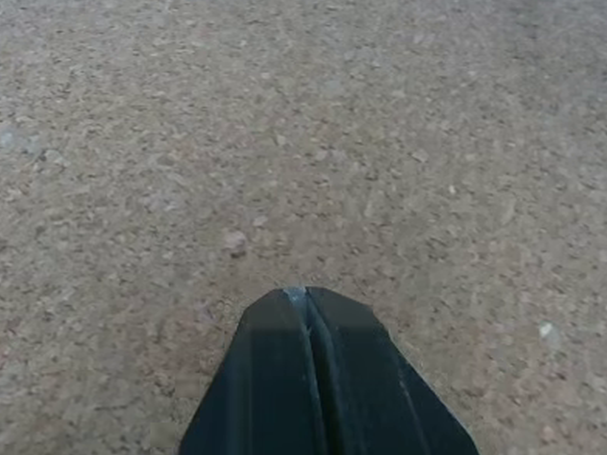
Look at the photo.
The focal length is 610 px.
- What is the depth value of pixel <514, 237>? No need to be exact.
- 12 cm
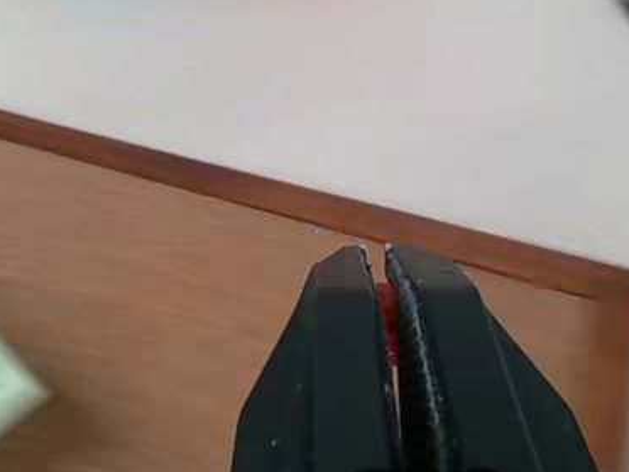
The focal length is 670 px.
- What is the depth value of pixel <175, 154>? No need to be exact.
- 30 cm
